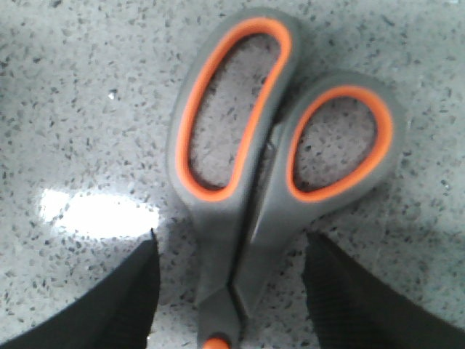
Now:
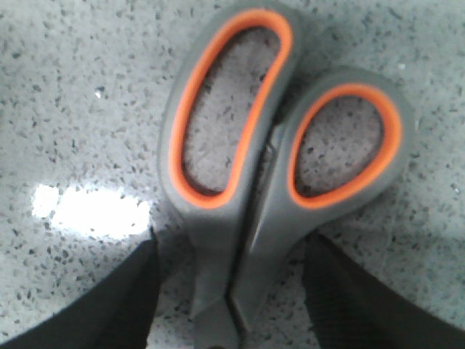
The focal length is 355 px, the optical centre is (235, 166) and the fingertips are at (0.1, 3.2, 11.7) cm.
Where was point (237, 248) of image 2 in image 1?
[238, 239]
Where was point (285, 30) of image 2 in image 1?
[285, 36]
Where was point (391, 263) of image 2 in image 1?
[384, 255]
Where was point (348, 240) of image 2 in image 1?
[344, 233]
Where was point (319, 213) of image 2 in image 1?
[316, 207]
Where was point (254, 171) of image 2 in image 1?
[255, 168]
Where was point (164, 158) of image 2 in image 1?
[172, 155]
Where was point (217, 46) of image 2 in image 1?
[222, 52]
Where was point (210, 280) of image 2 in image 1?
[213, 269]
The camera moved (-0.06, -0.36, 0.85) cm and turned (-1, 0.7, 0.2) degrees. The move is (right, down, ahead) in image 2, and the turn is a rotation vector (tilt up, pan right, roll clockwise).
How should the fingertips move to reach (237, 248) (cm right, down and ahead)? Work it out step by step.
Match in image 1: (238, 239)
Lens distortion: small
With the camera's turn undone = (238, 239) rotated by (1, -0.7, -0.2) degrees = (234, 233)
Parallax in y = 233 - 248 = -15 px
Pixels from centre = 233 - 166 = 67 px
Depth = (focal length * move down - pixels from centre * move ahead) / parallax = (355 * (-0.36) - 67 * 0.85) / (-15) = (-127.8 - 56.95) / (-15) = -184.75 / (-15) = 12.3 cm
Right of the camera = (x - centre x) * depth / focal length = (237 - 235) * 12.3 / 355 = 0.1 cm
Down from the camera = (y - centre y) * depth / focal length = (248 - 166) * 12.3 / 355 = 2.8 cm
Offset = (right, down, depth) - fingertips = (0.1, 2.8, 12.3) - (0.1, 3.2, 11.7) = (0.0, -0.4, 0.6) cm
If I closed now, would that point be between the fingertips? maybe
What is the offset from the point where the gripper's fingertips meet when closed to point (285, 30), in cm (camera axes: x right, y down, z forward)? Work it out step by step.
Match in image 1: (285, 36)
Lens distortion: small
With the camera's turn undone = (285, 36) rotated by (1, -0.7, -0.2) degrees = (280, 29)
Parallax in x = 280 - 285 = -5 px, too small to triangulate
Depth by eye: about 11.0 cm
Right of the camera = (x - centre x) * depth / focal length = (285 - 235) * 11.0 / 355 = 1.5 cm
Down from the camera = (y - centre y) * depth / focal length = (30 - 166) * 11.0 / 355 = -4.2 cm
Offset = (right, down, depth) - fingertips = (1.5, -4.2, 11.0) - (0.1, 3.2, 11.7) = (1.4, -7.4, -0.7) cm
If I closed now, would that point be between the fingertips? no
